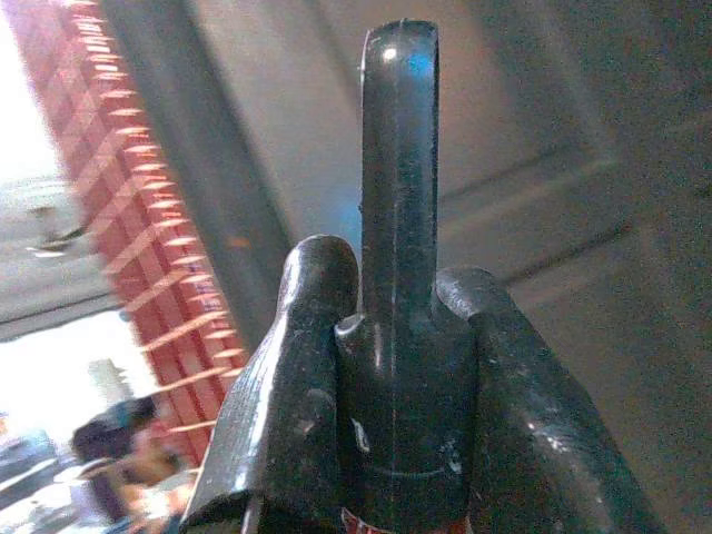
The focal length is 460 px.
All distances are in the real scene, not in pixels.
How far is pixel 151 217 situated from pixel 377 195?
454 millimetres

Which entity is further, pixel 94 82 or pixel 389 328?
pixel 94 82

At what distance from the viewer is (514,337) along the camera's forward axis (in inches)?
2.69

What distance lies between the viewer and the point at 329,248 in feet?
0.32

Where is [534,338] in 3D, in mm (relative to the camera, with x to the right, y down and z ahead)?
(27, 11, 69)

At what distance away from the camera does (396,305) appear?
6.2cm

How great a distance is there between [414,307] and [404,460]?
0.02 meters

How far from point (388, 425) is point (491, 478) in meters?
0.02

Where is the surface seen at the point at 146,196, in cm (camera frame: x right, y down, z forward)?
(-21.8, -7.0, 46.0)

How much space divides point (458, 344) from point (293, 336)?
24mm

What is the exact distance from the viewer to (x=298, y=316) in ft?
0.23

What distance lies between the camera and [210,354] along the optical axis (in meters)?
0.45

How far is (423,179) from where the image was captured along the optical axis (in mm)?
62

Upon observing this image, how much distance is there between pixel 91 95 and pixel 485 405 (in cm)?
54.9

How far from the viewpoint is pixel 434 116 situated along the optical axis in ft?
0.21

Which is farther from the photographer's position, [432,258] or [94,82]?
[94,82]

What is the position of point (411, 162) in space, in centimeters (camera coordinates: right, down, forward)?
(0.7, -1.4, 6.2)

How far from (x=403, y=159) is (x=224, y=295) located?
410 mm

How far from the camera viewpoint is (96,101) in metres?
0.48

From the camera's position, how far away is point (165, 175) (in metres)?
0.46
